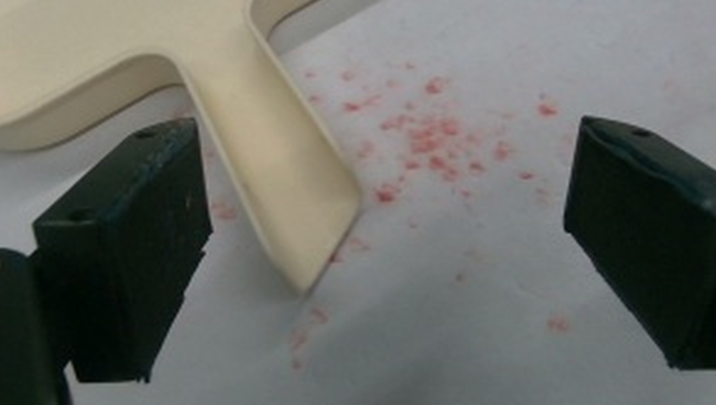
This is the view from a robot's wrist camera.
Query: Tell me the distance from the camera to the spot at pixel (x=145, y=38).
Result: In this image, the depth of the spot at pixel (x=145, y=38) is roughly 0.184 meters.
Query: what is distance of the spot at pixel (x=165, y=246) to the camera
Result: The distance from the camera to the spot at pixel (x=165, y=246) comes out to 0.091 meters.
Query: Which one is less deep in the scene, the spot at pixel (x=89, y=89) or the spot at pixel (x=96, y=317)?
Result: Of the spot at pixel (x=89, y=89) and the spot at pixel (x=96, y=317), the lower depth value goes to the spot at pixel (x=96, y=317).
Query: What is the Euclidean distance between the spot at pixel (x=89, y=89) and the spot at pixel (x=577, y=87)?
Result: The distance of the spot at pixel (x=89, y=89) from the spot at pixel (x=577, y=87) is about 0.142 meters.
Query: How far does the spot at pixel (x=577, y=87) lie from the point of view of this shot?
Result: In camera coordinates, the spot at pixel (x=577, y=87) has a depth of 0.148 meters.
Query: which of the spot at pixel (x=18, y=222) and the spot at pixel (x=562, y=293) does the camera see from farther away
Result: In terms of distance to the camera, between the spot at pixel (x=18, y=222) and the spot at pixel (x=562, y=293) the larger belongs to the spot at pixel (x=18, y=222).
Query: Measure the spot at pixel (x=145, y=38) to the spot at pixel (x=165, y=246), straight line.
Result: The real-world distance between the spot at pixel (x=145, y=38) and the spot at pixel (x=165, y=246) is approximately 0.120 meters.
